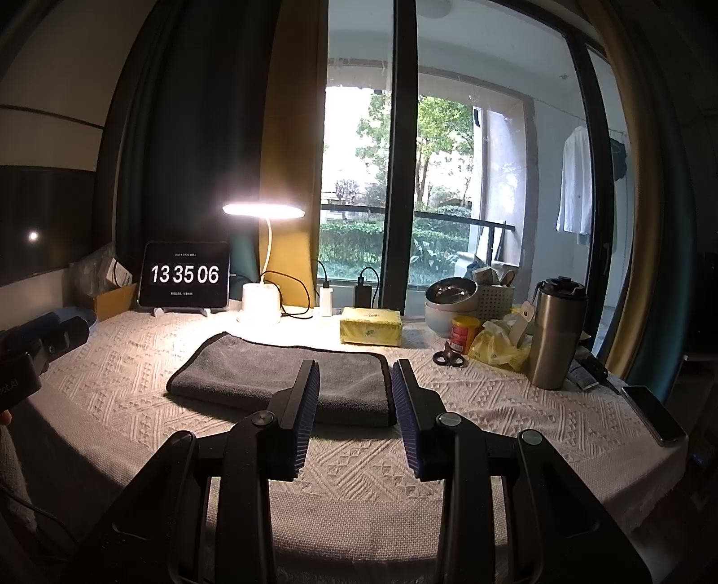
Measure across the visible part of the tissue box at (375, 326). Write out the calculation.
Actual size ≈ 11.8 cm
Opposite edges: (339, 324), (401, 328)
Size in pixels = √((401 - 339)² + (328 - 324)²) = 62 px
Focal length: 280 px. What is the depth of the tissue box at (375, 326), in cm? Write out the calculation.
Distance from the camera = focal length · actual size / size in pixels = 280 · 11.8 / 62 = 53.3 cm
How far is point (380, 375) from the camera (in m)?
0.371
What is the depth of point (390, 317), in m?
0.547
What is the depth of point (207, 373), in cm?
34.4
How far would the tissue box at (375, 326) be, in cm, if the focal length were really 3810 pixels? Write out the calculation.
Distance from the camera = focal length · actual size / size in pixels = 3810 · 11.8 / 62 = 725.1 cm
